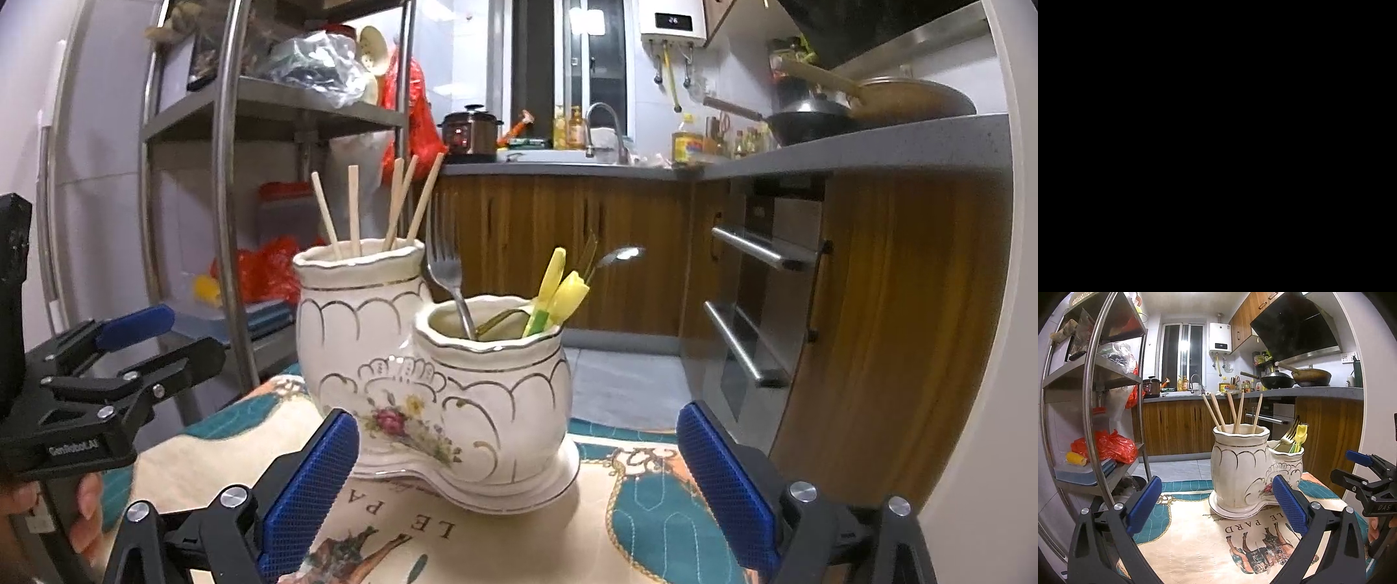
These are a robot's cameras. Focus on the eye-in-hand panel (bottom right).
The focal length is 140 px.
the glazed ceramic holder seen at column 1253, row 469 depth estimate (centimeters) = 17.4
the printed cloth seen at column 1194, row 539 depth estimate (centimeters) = 16.7
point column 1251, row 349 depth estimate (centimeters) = 162.3
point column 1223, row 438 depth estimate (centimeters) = 17.8
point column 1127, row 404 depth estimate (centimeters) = 112.9
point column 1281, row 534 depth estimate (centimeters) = 16.3
